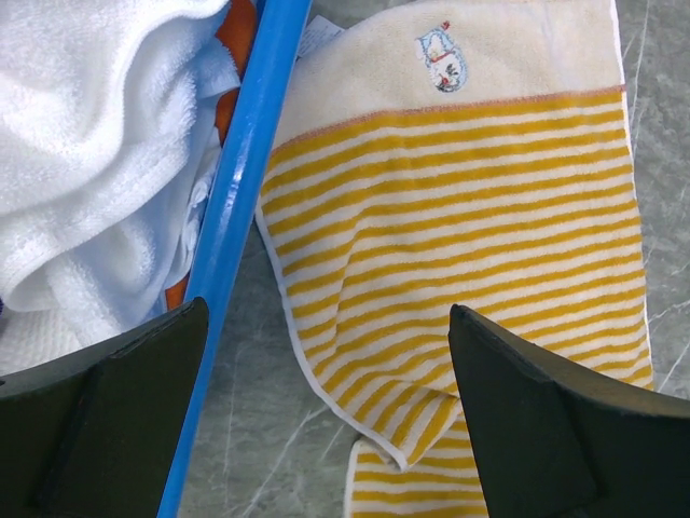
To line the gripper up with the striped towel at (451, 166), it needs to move 0.09 metres right.
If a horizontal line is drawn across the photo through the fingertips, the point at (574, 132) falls above it.
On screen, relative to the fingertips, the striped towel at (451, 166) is higher.
